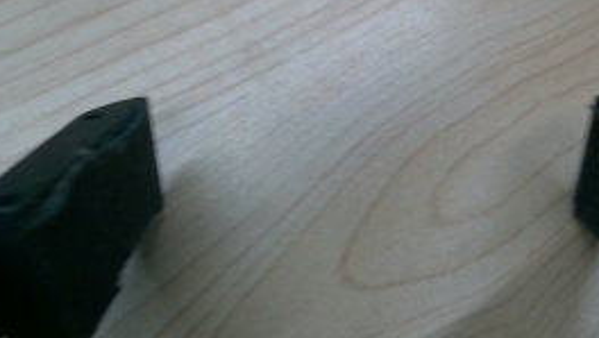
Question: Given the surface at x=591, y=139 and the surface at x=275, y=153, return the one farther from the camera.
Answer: The surface at x=275, y=153.

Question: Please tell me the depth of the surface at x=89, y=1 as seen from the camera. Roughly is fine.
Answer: 5 inches.

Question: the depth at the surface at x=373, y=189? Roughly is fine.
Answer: 4 inches.

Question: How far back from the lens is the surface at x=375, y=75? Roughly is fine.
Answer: 4 inches.

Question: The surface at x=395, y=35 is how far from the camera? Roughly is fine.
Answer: 4 inches.

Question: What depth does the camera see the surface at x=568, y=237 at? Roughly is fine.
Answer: 4 inches.

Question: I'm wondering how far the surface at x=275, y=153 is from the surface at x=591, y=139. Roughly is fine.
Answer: 2 inches.

